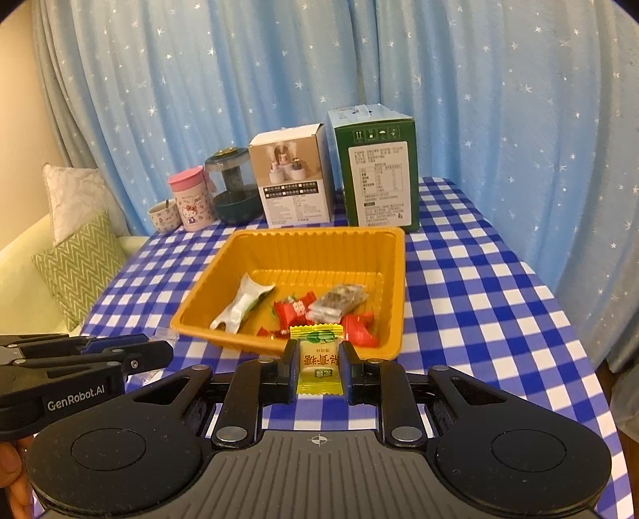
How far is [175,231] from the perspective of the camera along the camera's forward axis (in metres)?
0.706

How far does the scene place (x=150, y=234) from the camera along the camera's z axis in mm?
1267

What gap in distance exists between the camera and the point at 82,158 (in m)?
1.120

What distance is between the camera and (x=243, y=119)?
79.6cm

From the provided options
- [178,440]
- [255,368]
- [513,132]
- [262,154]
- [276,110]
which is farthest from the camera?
[276,110]

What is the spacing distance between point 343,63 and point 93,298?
125.1 centimetres

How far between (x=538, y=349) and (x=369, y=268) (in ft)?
0.877

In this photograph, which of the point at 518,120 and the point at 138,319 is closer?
the point at 138,319

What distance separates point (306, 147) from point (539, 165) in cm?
62.1

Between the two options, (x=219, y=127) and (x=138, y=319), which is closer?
(x=138, y=319)

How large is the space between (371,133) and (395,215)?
15.0cm

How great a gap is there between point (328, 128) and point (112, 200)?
1.172 meters

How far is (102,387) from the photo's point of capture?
0.097 m

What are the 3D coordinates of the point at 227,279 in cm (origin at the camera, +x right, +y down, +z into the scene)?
(-13.7, 0.5, 43.8)

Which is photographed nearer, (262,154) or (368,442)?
(368,442)

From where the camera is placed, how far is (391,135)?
1.354 ft

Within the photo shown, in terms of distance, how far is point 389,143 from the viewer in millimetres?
420

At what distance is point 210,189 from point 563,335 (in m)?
0.739

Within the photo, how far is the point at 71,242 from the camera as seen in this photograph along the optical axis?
921mm

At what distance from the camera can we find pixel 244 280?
1.439 feet

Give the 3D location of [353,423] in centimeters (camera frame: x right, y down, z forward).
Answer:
(3.5, 14.9, 27.4)

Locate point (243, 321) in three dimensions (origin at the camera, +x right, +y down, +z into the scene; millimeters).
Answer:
(-104, 61, 399)

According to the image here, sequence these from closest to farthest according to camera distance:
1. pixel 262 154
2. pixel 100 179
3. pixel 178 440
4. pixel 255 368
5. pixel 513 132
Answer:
pixel 178 440, pixel 255 368, pixel 262 154, pixel 513 132, pixel 100 179
